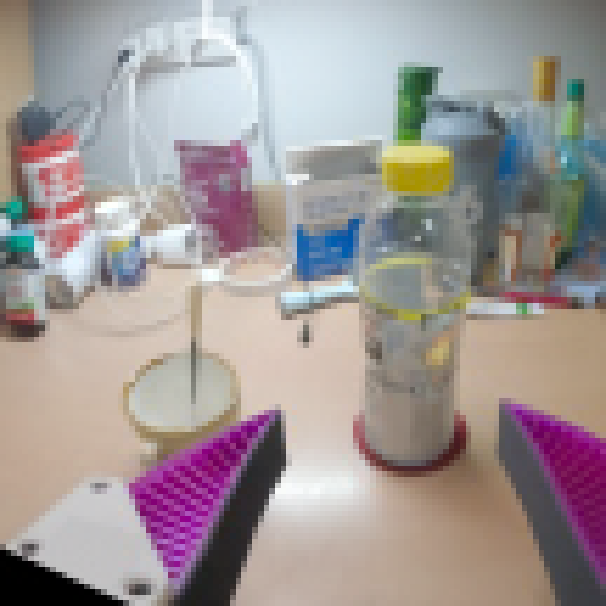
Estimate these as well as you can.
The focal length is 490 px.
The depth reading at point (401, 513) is 33 cm.
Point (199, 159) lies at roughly 63 cm from the camera.
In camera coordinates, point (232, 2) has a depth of 69 cm.
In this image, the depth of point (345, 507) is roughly 34 cm.
